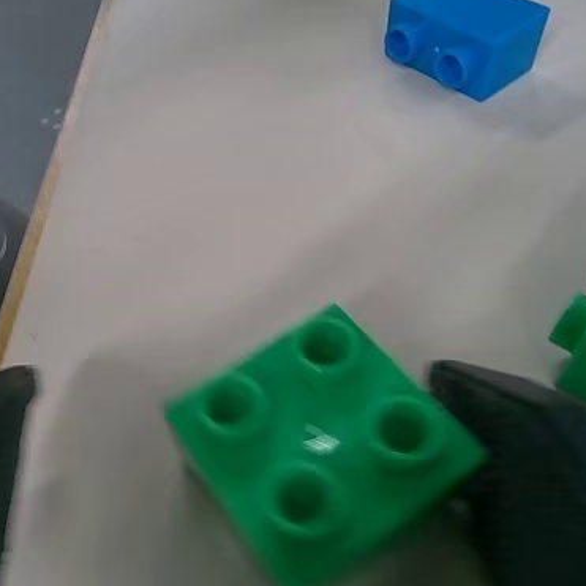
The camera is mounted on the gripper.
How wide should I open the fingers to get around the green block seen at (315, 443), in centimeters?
3.0 centimeters

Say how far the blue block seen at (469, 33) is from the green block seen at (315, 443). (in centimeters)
10.8 centimeters

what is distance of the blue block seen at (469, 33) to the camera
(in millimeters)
138 millimeters

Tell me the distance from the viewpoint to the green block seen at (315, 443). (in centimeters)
8.1 centimeters

